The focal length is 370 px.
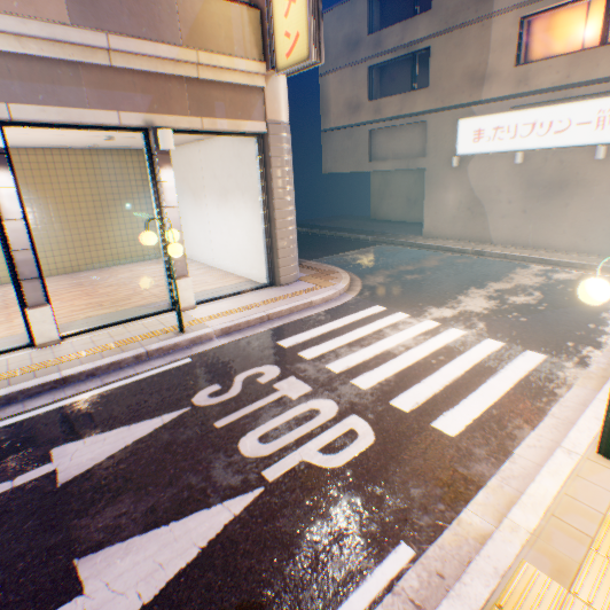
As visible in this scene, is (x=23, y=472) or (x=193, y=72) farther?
(x=193, y=72)

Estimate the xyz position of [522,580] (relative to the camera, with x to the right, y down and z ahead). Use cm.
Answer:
(170, 214, 286)

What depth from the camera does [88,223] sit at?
46.3 ft

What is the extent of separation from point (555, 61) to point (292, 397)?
14.9m

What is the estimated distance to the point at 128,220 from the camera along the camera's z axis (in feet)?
48.9

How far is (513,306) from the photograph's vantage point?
29.3 ft

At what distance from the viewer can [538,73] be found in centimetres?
1264

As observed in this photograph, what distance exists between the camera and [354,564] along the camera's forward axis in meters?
3.32

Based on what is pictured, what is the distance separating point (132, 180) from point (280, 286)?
831 centimetres

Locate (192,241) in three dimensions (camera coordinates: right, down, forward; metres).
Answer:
(-4.63, -2.67, 15.33)

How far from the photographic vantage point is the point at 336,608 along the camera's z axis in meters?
3.01

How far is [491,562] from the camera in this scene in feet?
9.89

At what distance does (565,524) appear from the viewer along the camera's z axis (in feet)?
10.7

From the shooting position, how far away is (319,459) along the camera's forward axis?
4.55m

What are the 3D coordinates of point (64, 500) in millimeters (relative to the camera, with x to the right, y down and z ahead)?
(-2625, 2135, 4261)

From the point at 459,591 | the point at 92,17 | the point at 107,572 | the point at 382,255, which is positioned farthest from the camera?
the point at 382,255

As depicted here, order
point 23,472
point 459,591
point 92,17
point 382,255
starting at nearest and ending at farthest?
1. point 459,591
2. point 23,472
3. point 92,17
4. point 382,255

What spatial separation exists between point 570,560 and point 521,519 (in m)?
0.43

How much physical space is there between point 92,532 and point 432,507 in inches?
135

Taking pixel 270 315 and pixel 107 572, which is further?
pixel 270 315

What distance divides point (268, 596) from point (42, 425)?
431 cm

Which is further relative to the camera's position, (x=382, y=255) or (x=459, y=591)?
(x=382, y=255)

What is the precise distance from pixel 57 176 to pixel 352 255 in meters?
11.3
